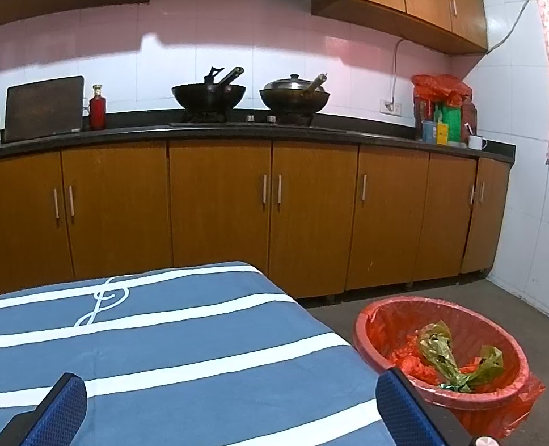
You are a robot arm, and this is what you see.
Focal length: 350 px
Compared with the tabletop at [142, 358], is pixel [381, 398] closer to the camera?
[A] No [B] Yes

[B]

Determine whether pixel [310, 187] or pixel [446, 204] is closer to the camera.
[A] pixel [310, 187] [B] pixel [446, 204]

[A]

What's the distance from my viewpoint to pixel [224, 192]?
[A] 2.62 metres [B] 1.25 metres

[B]

Which object, pixel [515, 170] or pixel [327, 213], has more distance to the camera?
[A] pixel [515, 170] [B] pixel [327, 213]

[A]

Find the real distance, not the image one, between pixel [515, 170] and the tabletop at [142, 358].
[A] 9.63 metres [B] 5.85 metres [C] 3.56 metres [D] 2.16 metres

[D]

